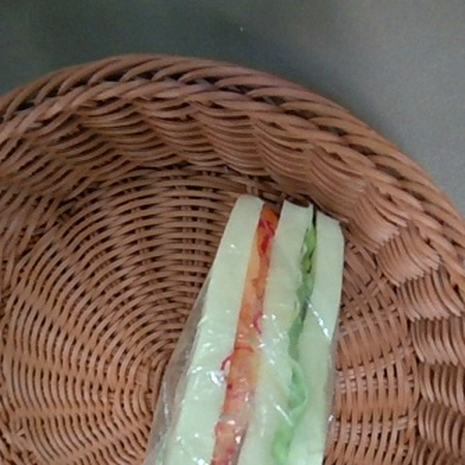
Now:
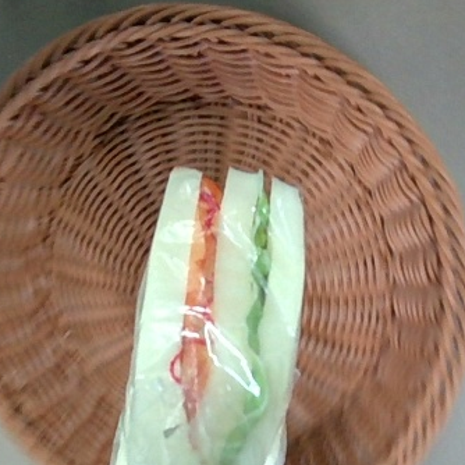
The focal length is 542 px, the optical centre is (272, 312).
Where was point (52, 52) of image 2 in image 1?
[4, 107]
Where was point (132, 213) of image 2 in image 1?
[103, 298]
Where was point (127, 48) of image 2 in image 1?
[98, 106]
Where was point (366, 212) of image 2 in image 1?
[389, 312]
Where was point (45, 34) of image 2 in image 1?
[8, 79]
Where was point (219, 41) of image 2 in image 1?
[212, 104]
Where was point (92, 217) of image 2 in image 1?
[55, 298]
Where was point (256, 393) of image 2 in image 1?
moved
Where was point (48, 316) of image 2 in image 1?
out of view
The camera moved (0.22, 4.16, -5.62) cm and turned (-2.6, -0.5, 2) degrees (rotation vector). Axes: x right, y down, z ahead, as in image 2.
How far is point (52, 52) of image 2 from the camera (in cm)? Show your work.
Same point in image 1: (4, 107)
Lens distortion: small
With the camera's turn undone = (4, 107) rotated by (2.6, 0.5, -2) degrees = (-2, 89)
Shift in x = -2 - 52 = -54 px
Pixels from centre = -2 - 272 = -274 px
Depth = (focal length × move right - pixels from centre × move ahead) / shift = (542 × 0.22 - (-274) × (-5.62)) / (-54) = (119.24 - 1539.88) / (-54) = -1420.64 / (-54) = 26.3 cm
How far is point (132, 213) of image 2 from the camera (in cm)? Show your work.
Same point in image 1: (103, 298)
Lens distortion: small
With the camera's turn undone = (103, 298) rotated by (2.6, 0.5, -2) degrees = (107, 279)
Shift in y = 279 - 213 = 66 px
Pixels from centre = 279 - 312 = -33 px
Depth = (focal length × move down - pixels from centre × move ahead) / shift = (542 × 4.16 - (-33) × (-5.62)) / 66 = (2254.72 - 185.46) / 66 = 2069.26 / 66 = 31.4 cm
